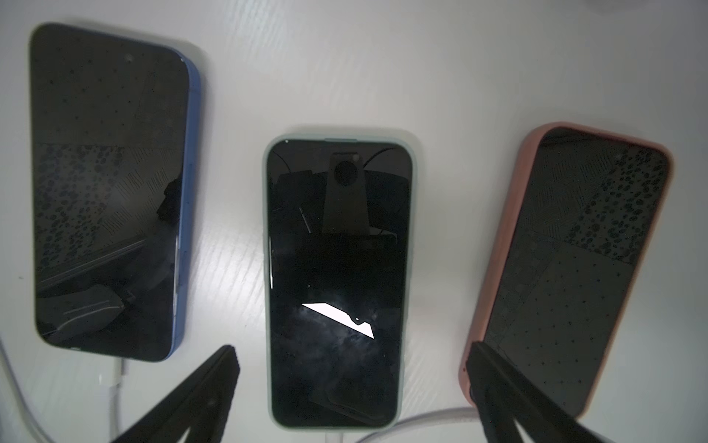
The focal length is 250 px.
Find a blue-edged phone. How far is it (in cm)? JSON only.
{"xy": [107, 192], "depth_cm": 12.0}
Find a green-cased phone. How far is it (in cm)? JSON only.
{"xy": [337, 283], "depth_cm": 12.9}
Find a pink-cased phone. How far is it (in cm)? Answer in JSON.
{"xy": [575, 268], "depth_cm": 13.1}
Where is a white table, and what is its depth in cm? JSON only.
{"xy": [382, 77], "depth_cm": 12.6}
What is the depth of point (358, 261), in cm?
12.7
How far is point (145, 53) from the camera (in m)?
0.111
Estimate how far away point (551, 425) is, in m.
0.059
